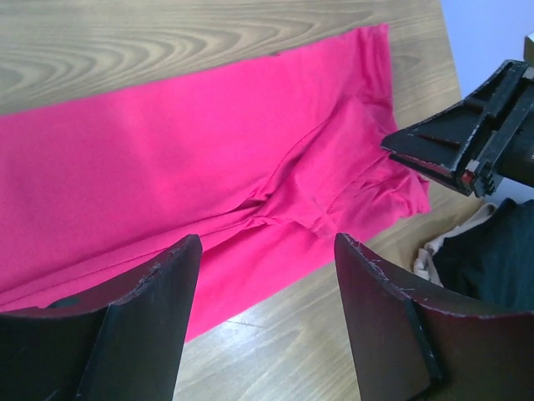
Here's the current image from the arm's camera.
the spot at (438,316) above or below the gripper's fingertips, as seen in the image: below
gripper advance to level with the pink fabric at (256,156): 13.4 cm
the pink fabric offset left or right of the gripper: left 0.9 cm
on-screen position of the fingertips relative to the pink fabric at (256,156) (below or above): below
